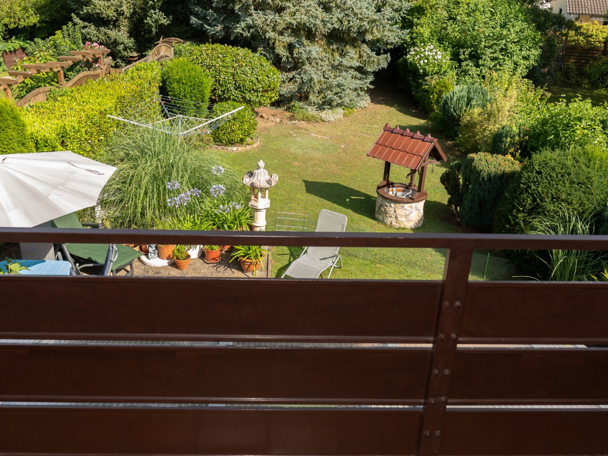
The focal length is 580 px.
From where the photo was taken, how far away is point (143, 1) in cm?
1966

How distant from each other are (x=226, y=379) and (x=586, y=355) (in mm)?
1294

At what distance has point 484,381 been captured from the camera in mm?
2145

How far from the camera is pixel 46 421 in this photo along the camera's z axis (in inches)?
83.4

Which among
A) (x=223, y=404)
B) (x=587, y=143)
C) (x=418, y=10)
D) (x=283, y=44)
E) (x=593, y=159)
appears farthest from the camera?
(x=418, y=10)

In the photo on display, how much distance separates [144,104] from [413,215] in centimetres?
568

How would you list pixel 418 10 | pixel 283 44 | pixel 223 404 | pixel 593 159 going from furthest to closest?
1. pixel 418 10
2. pixel 283 44
3. pixel 593 159
4. pixel 223 404

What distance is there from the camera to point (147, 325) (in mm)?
1956

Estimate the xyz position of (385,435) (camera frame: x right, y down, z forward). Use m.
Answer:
(0.31, 0.79, 2.22)

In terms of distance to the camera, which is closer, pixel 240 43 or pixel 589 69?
pixel 240 43

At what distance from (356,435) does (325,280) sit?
0.68 metres

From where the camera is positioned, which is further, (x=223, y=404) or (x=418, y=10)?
(x=418, y=10)

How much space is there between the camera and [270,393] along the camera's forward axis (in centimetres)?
212

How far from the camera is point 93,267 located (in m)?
6.94

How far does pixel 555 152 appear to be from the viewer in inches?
333

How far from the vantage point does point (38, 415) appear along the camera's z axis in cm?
210

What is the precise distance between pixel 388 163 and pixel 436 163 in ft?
14.0

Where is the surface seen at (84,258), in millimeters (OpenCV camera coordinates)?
(-2429, 337, 6335)

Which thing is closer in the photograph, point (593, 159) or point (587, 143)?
point (593, 159)

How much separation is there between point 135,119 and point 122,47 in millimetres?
10850

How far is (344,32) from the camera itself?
1783 centimetres

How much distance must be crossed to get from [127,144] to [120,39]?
12591 millimetres

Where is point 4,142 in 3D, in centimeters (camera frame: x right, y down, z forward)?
(-375, -107, 715)
